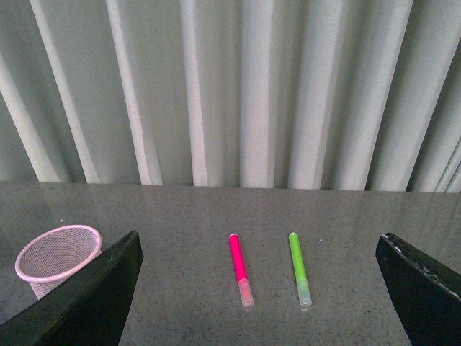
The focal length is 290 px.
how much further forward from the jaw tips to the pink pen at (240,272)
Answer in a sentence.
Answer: Along where the gripper points, the separation between its tips and the pink pen at (240,272) is 21.8 centimetres.
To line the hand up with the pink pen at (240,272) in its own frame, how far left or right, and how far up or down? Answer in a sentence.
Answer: The in-plane displacement from the gripper axis to the pink pen at (240,272) amounts to 0.6 centimetres right and 26.2 centimetres down.
